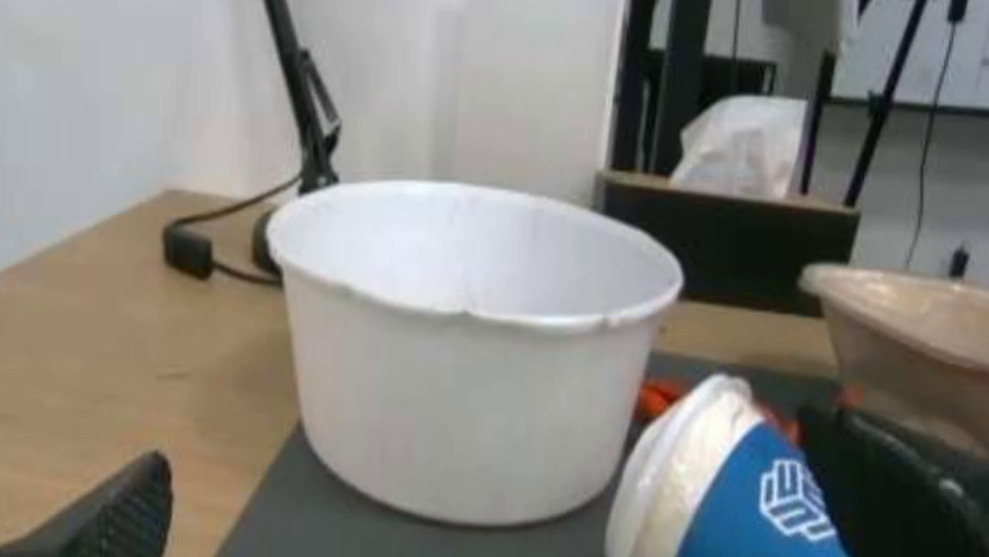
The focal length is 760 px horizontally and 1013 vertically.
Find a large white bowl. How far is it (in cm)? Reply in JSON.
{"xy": [476, 324], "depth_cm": 32.4}
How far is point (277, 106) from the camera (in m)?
0.842
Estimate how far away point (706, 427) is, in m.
0.274
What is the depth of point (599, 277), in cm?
47.9
